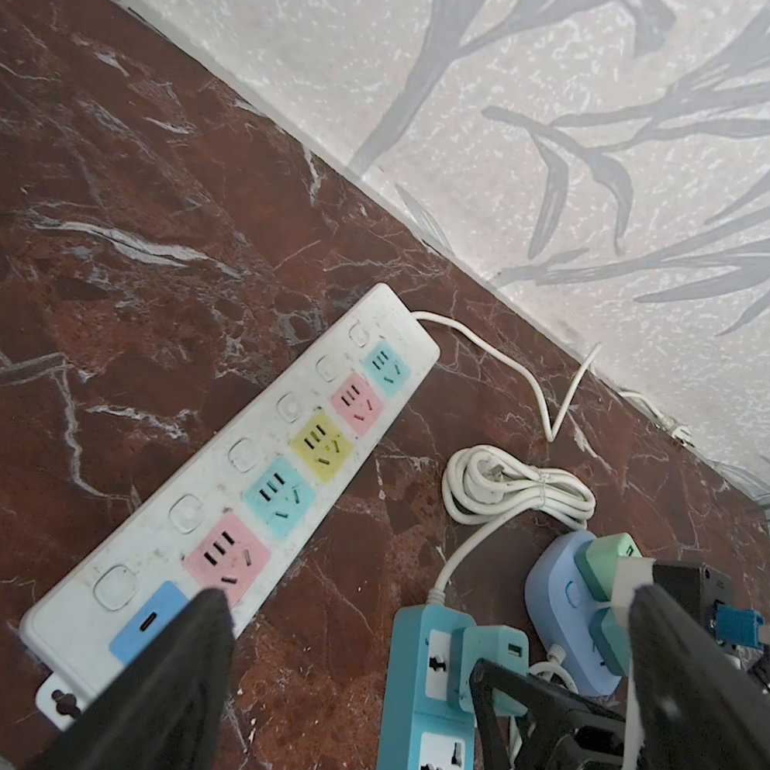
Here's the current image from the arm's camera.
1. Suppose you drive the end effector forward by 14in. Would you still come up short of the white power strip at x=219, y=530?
no
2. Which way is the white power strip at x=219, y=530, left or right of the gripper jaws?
left
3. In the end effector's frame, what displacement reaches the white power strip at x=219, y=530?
left: 4.4in, down: 5.2in and forward: 5.6in
